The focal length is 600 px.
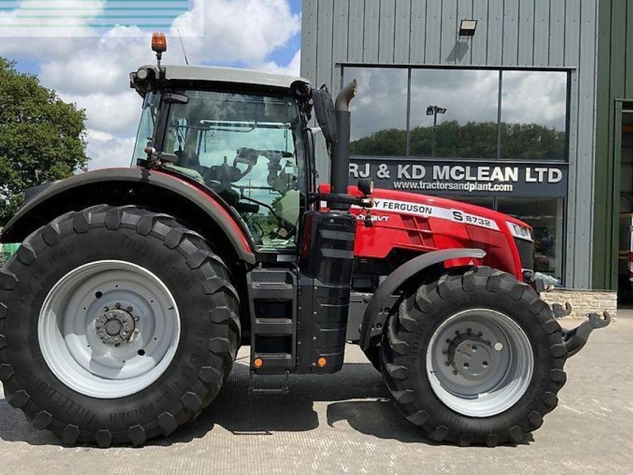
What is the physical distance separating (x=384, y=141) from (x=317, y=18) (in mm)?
2586

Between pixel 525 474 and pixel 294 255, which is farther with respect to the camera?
pixel 294 255

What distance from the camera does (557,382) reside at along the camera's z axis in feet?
12.8

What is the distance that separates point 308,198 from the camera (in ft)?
13.9

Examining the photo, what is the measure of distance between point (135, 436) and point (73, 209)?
160cm

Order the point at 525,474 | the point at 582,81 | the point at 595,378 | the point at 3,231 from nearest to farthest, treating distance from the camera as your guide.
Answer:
the point at 525,474 < the point at 3,231 < the point at 595,378 < the point at 582,81

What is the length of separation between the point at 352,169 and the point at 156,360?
7.70 m

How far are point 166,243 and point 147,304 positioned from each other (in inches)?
19.4

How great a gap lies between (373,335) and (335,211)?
88cm

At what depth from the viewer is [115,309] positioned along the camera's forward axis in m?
3.89

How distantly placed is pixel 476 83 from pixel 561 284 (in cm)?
413

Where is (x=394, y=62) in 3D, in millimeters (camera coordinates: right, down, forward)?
(1459, -3254, 11035)

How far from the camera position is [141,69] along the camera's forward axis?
394 centimetres

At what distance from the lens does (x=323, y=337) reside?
3.89m

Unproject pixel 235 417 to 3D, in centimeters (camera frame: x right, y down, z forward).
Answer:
(-59, 131, 438)

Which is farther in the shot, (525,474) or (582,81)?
(582,81)

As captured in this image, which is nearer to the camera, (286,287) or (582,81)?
(286,287)

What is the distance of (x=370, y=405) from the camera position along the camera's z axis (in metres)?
4.75

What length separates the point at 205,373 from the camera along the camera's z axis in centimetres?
368

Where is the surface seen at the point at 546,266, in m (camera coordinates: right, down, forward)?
(4.44, 0.55, 11.44)

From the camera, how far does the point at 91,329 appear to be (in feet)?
13.0

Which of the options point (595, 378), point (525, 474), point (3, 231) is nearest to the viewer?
point (525, 474)

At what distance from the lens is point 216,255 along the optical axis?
12.8ft
